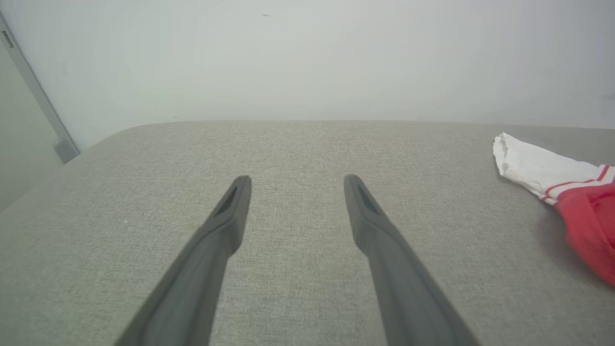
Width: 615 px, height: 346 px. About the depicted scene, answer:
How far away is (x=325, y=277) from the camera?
0.588ft

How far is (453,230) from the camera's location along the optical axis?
21.1 centimetres

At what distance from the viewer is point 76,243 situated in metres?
0.208

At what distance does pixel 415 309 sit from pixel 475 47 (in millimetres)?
636

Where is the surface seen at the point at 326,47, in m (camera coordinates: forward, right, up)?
(0.512, 0.043, 0.261)

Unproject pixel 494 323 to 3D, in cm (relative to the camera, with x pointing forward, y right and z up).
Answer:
(15.3, 12.8, -10.8)

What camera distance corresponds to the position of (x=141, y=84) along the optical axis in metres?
0.572

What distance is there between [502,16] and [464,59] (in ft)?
0.341

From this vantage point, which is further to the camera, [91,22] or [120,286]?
[91,22]

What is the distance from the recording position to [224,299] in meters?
0.168

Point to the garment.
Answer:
[571,192]

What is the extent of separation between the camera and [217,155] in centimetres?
32.2

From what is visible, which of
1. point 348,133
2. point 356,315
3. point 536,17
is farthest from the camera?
point 536,17

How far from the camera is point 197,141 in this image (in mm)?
365

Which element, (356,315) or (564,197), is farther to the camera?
(564,197)

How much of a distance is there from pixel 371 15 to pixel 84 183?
562 millimetres

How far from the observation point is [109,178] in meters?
0.291

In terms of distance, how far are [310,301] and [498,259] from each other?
159 millimetres
